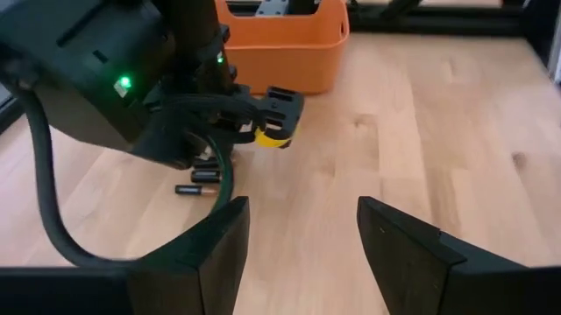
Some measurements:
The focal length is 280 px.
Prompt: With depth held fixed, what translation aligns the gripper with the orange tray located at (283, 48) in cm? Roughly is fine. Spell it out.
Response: Left: one centimetre, up: seven centimetres.

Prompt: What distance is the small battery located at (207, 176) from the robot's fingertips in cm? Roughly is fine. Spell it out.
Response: Twenty-two centimetres.

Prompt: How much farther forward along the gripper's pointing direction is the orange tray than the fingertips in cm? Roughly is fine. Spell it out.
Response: Twenty-six centimetres.

